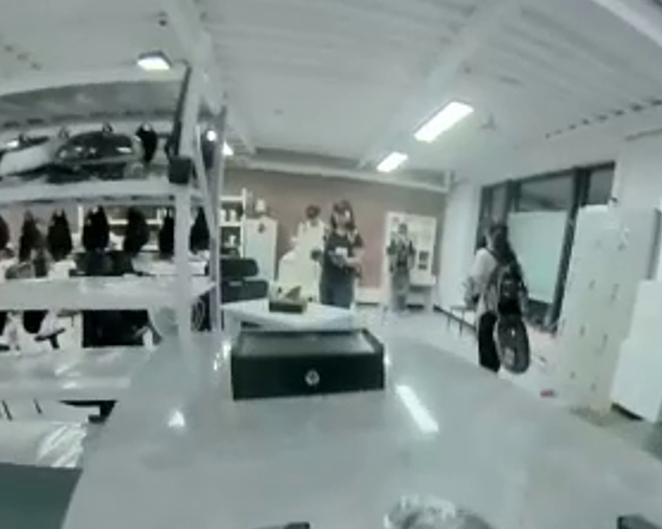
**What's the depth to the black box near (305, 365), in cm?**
56.7 centimetres

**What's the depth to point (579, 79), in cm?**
255.2 centimetres

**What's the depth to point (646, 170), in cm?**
256.2 centimetres

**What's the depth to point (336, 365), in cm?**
57.3 centimetres

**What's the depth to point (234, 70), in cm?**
375.8 centimetres

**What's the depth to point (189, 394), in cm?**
58.5 centimetres

